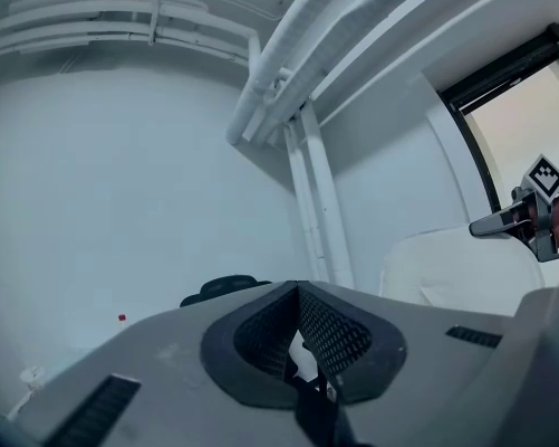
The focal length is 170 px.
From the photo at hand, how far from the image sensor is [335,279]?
30.14 inches

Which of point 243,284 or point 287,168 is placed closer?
point 243,284

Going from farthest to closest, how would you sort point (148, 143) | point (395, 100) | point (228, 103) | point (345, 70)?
point (228, 103), point (148, 143), point (345, 70), point (395, 100)

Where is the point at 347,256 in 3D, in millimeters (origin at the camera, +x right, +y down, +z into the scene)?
(317, 161, 760)

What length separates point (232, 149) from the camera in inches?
43.24

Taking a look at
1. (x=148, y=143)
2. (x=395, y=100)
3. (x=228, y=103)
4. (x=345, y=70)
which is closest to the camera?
(x=395, y=100)

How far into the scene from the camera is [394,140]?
63.2 centimetres

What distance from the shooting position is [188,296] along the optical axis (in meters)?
0.799

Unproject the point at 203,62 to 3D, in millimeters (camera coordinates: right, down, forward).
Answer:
(-735, -1434, 1064)

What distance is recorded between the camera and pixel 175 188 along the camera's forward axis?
86.9 cm

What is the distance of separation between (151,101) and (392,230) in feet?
5.476

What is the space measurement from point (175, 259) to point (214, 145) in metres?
0.750

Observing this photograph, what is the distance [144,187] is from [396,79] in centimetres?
142.9

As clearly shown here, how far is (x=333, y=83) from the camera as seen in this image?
2.409 feet

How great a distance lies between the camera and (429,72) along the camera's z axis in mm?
411

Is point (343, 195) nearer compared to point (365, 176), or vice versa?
point (365, 176)

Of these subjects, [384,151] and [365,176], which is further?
[365,176]

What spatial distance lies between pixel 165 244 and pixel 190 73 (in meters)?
1.357

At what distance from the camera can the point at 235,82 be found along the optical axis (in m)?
1.208

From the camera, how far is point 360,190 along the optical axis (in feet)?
2.740

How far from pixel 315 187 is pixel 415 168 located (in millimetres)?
519

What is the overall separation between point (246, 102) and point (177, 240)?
83.9 centimetres

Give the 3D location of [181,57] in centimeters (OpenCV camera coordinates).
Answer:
(-91.6, -141.5, 95.8)
